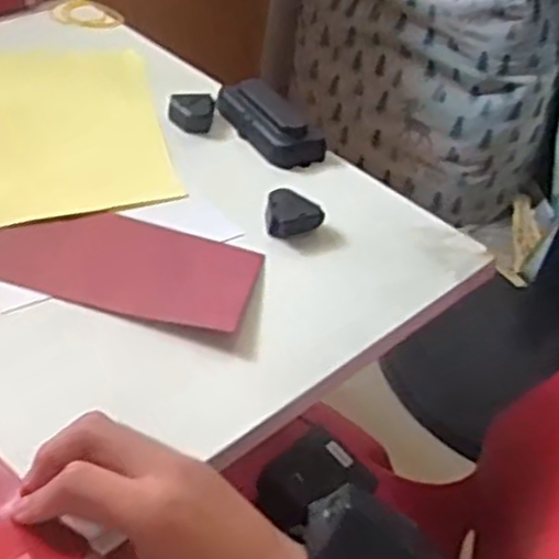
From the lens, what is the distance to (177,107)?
2.073ft

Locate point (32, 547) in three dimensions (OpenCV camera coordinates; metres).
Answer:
(-0.105, 0.113, 0.332)

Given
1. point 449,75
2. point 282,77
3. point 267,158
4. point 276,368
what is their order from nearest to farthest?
1. point 276,368
2. point 267,158
3. point 449,75
4. point 282,77

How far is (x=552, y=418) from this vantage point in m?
0.635

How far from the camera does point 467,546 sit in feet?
2.232

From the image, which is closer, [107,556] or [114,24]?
[107,556]

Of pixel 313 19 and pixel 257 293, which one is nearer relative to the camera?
pixel 257 293

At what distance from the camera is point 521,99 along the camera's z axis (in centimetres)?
136.0

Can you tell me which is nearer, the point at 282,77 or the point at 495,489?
the point at 495,489

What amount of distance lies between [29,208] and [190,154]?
141 mm

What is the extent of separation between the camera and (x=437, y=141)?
143.7cm

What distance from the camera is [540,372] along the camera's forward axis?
50.95 inches

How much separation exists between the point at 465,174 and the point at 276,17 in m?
0.462

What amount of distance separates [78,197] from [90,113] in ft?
0.380

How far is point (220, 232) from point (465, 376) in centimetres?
90.0

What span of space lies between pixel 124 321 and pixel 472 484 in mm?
379

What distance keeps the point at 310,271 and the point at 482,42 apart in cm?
91.4

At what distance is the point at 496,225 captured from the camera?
1.541m

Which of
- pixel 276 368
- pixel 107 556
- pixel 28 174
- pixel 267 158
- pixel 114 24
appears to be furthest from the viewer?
pixel 114 24

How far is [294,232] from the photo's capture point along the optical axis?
540mm

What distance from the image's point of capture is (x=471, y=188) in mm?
1485

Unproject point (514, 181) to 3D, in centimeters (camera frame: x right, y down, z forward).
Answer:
(45.3, -19.3, 156.3)

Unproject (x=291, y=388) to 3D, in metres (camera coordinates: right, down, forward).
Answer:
(0.006, 0.060, 0.449)
